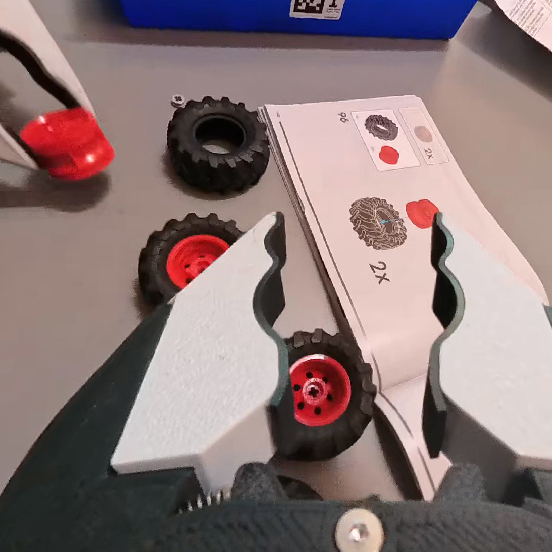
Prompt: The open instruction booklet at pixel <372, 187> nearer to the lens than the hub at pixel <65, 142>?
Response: no

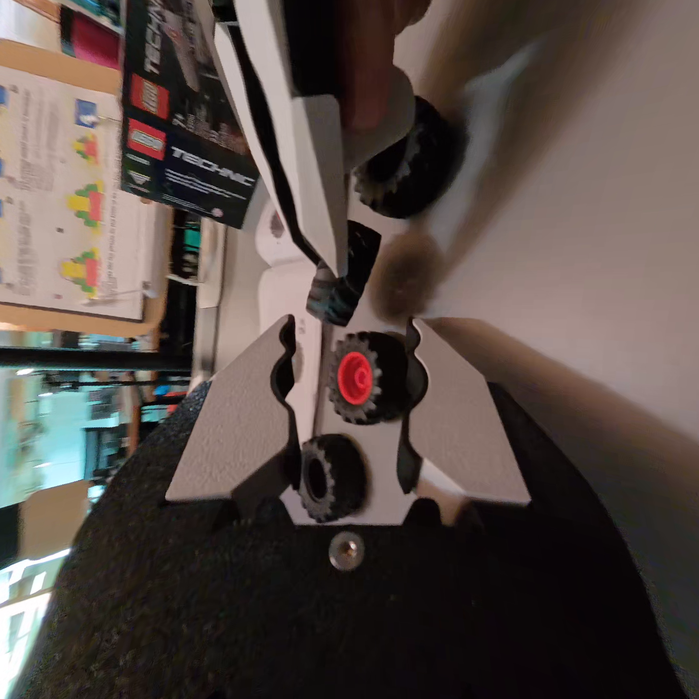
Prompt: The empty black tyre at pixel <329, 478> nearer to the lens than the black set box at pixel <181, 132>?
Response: yes

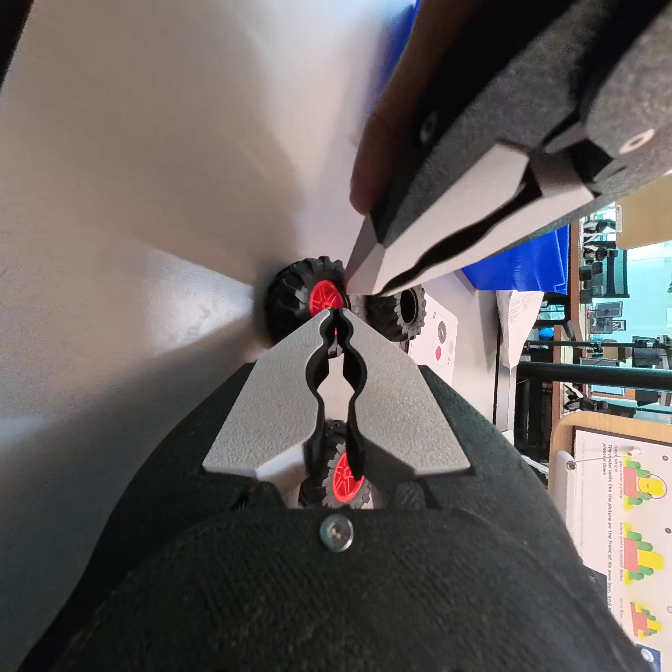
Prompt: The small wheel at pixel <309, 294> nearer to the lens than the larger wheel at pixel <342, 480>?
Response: yes

